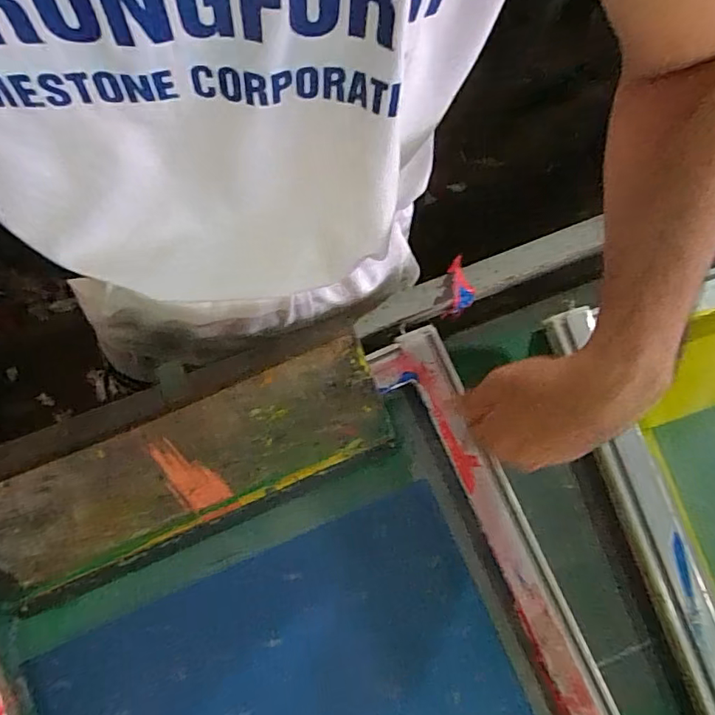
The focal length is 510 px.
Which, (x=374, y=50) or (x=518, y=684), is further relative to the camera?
(x=518, y=684)

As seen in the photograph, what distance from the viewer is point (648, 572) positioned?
1.549ft

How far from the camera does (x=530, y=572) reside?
461 millimetres

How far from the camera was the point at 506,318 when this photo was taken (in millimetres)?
544

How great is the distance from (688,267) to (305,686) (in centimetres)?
45.7

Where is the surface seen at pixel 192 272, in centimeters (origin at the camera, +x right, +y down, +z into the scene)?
(-12.1, -6.2, 37.3)

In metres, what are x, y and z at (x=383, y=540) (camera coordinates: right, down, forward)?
(0.024, 0.174, 0.486)

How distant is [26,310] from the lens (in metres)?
1.41

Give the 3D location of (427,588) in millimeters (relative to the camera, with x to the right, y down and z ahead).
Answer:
(65, 216, 478)

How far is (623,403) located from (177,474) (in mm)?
349

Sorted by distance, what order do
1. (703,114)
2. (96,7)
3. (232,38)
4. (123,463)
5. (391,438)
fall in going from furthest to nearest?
(391,438) > (123,463) > (703,114) > (232,38) > (96,7)

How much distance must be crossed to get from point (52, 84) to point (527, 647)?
0.54 m

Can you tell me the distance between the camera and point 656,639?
0.47m

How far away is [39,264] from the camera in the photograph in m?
1.43

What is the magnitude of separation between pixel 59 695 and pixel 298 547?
243mm

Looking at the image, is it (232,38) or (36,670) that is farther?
(36,670)

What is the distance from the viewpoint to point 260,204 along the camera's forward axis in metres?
0.32

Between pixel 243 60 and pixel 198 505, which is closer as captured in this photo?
pixel 243 60

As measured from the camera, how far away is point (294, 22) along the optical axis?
0.700 feet

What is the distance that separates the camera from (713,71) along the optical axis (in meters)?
0.31

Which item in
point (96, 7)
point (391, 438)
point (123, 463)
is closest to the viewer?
point (96, 7)

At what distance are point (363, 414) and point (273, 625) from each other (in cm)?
21.0

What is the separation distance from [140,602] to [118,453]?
0.487ft
